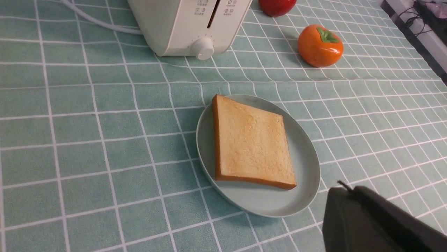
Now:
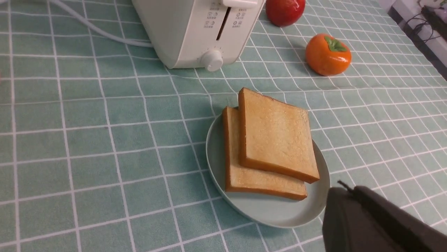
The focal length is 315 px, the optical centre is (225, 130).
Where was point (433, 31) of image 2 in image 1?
[424, 25]
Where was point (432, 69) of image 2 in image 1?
[422, 63]
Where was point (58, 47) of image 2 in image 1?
[43, 32]
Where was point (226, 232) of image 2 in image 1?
[216, 221]
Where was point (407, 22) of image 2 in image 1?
[399, 15]
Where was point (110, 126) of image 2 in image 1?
[98, 113]
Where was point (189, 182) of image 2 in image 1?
[179, 171]
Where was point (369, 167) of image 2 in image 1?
[358, 158]
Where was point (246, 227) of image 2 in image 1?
[235, 216]
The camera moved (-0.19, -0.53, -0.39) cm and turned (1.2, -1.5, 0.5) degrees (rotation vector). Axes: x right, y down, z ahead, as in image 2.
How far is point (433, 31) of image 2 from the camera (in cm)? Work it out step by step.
Match in image 1: (424, 25)
Lens distortion: small
With the camera's turn undone = (424, 25) rotated by (-1.2, 1.5, -0.5) degrees = (433, 29)
Parallax in y = 29 - 31 = -2 px, too small to triangulate
Depth by eye ≈ 99.0 cm
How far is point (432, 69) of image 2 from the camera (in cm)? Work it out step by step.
Match in image 1: (422, 63)
Lens distortion: small
With the camera's turn undone = (422, 63) rotated by (-1.2, 1.5, -0.5) degrees = (432, 67)
Parallax in y = 67 - 69 = -2 px, too small to triangulate
Depth by eye ≈ 85.0 cm
